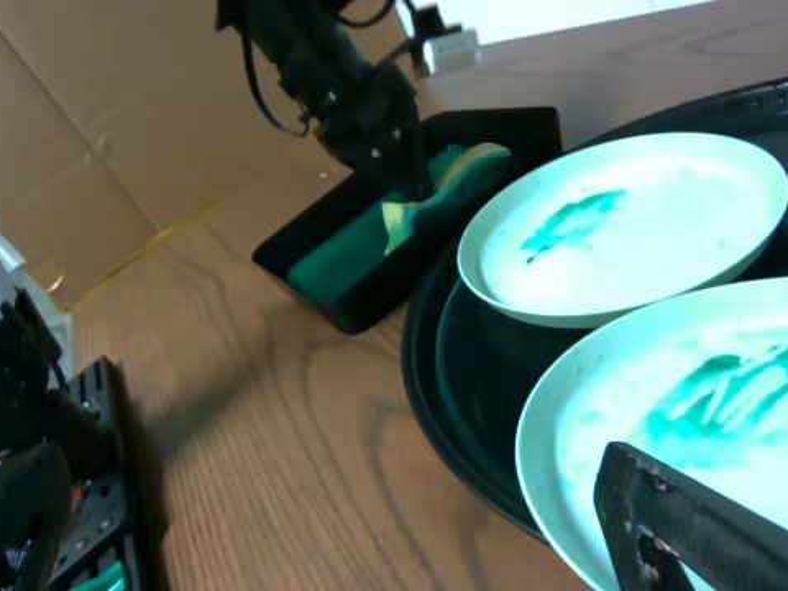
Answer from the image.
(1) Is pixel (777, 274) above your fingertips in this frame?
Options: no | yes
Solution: yes
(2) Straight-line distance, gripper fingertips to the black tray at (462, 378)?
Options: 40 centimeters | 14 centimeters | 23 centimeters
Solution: 23 centimeters
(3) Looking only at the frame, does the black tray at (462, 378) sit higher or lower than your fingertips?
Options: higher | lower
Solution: higher
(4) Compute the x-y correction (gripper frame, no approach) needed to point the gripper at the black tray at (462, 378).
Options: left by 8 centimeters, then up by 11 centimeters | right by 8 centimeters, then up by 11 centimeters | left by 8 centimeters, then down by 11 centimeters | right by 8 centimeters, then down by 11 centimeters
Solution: right by 8 centimeters, then down by 11 centimeters
